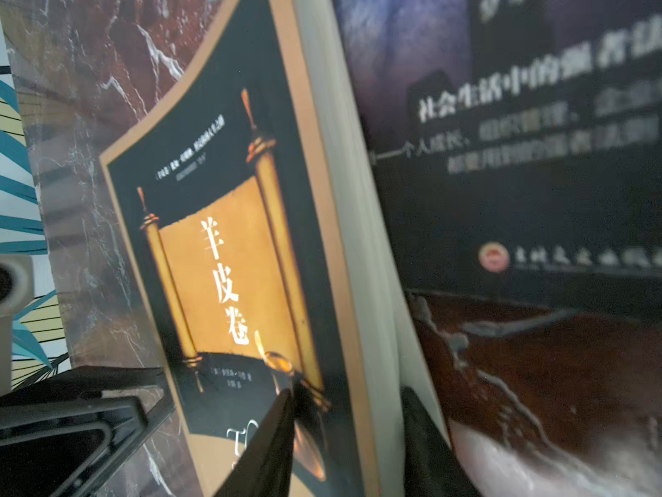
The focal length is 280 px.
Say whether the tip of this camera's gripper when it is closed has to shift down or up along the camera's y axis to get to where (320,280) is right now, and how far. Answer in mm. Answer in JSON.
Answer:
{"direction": "up", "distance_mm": 40}

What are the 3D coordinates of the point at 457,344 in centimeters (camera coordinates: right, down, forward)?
(4.1, 2.9, 8.9)

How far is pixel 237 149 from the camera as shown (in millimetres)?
101

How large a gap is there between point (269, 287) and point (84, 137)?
0.802 feet

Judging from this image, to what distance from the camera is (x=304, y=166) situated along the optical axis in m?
0.083

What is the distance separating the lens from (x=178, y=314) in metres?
0.158

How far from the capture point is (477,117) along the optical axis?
0.061 metres

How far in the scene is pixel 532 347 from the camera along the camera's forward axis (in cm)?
7.7

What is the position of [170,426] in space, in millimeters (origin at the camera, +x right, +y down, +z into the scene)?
(-130, 134, 235)

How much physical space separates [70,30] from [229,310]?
25.5 cm

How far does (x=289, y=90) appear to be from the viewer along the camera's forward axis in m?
0.081

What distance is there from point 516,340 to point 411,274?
0.118 ft

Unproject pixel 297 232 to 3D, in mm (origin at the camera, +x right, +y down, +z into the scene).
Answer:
(-11, -5, 90)

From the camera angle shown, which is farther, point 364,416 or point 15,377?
point 15,377

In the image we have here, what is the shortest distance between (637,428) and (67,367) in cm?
62.0

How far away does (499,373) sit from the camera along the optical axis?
0.083m

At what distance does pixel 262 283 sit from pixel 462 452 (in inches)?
3.52

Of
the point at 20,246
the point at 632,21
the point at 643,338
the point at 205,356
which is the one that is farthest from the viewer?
the point at 20,246

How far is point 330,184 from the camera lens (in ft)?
0.257

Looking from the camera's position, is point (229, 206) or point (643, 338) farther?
point (229, 206)

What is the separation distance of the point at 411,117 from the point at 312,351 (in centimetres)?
7.3

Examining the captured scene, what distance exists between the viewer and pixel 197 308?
14.4 centimetres

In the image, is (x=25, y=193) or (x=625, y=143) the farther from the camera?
(x=25, y=193)

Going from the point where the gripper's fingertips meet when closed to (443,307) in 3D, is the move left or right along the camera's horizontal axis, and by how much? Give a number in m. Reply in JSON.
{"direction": "right", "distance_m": 0.032}

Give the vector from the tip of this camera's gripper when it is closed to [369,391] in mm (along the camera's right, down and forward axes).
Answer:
(6, -10, -14)

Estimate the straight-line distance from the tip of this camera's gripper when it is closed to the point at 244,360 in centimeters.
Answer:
5.2

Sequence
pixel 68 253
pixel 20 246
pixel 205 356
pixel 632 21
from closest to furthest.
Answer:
pixel 632 21
pixel 205 356
pixel 68 253
pixel 20 246
